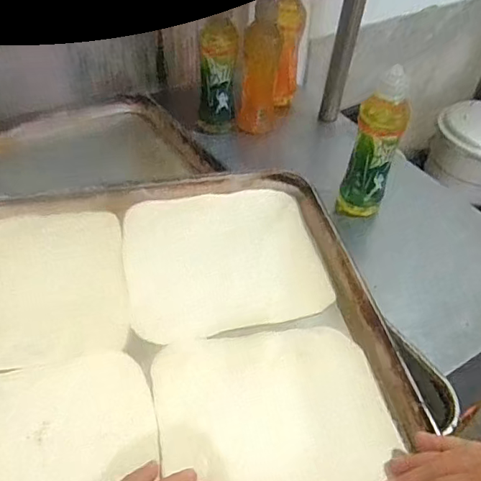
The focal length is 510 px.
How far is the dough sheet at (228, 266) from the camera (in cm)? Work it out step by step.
Endpoints: (124, 268), (325, 268)
Physical size ~ 19.8 cm
Size in the image = 325 - 124 = 201 px
Distance = focal length * physical size / size in the image = 510 * 19.8 / 201 = 50.2 cm
